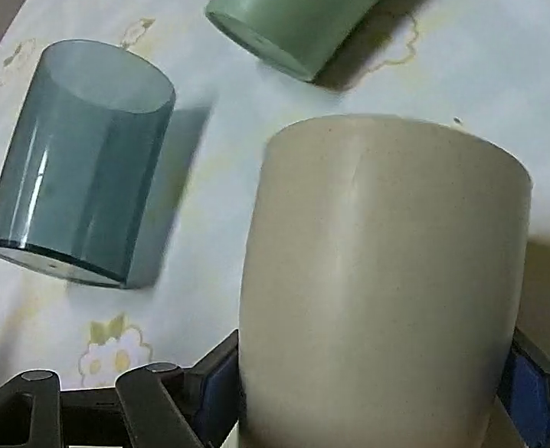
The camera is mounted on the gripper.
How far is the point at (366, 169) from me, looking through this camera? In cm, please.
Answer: About 10.0 cm.
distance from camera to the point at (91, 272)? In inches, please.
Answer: About 8.4 in.
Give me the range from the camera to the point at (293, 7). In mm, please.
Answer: About 196 mm.
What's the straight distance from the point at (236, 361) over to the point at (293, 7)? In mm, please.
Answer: About 132 mm.
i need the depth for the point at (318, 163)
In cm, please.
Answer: About 10.5 cm.
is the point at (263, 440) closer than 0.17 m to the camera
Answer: Yes.
